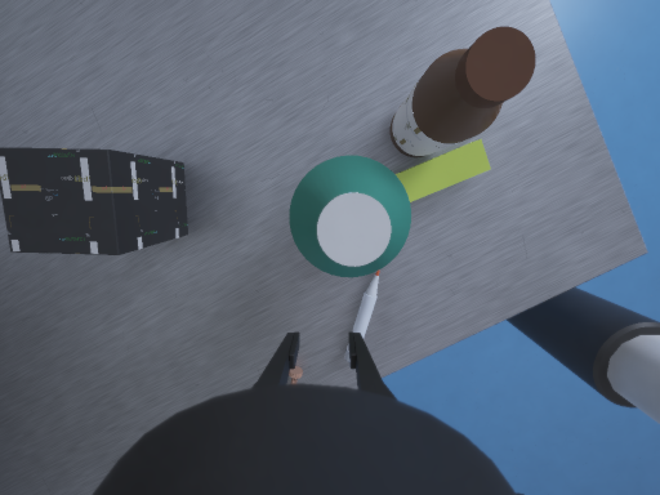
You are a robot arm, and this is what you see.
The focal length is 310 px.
From the camera, how far is the bolt located at (295, 374)?
1: 32 centimetres 2: 65 centimetres 3: 16 centimetres
1
From the camera, how far is the bottle located at (349, 215)?
1: 6 centimetres 2: 27 centimetres 3: 13 centimetres 4: 57 centimetres
3
From the camera, how far is the box located at (90, 200)?
1: 12 centimetres 2: 5 centimetres 3: 8 centimetres 4: 20 centimetres
4
From the camera, how far is the spot at (5, 331)?
1: 33 centimetres 2: 18 centimetres 3: 10 centimetres
1
